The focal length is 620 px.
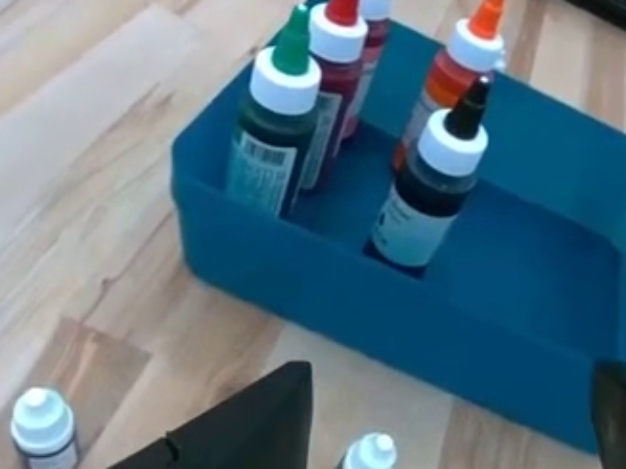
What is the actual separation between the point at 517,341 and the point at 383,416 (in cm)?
7.2

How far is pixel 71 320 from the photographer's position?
0.910 ft

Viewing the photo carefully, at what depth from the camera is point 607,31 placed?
2.078ft

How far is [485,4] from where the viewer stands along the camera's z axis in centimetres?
31.4

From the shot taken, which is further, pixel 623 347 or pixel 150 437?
pixel 623 347

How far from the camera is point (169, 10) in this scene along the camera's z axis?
1.478ft

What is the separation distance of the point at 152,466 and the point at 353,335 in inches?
8.80

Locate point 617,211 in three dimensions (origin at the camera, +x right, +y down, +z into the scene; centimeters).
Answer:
(20.3, -1.6, 39.2)

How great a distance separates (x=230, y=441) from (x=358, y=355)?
227 millimetres

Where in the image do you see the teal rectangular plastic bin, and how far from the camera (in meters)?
(625, 297), 0.366 meters

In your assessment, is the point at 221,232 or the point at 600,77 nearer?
the point at 221,232

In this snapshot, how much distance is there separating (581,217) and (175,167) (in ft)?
0.909

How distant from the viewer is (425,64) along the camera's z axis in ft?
1.254

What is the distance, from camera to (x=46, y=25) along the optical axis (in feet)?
1.331

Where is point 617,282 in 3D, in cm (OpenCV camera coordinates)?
(19.7, 3.0, 37.7)

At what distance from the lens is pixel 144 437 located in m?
0.249

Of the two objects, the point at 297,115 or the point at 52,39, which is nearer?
the point at 297,115

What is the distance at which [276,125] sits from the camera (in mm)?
269
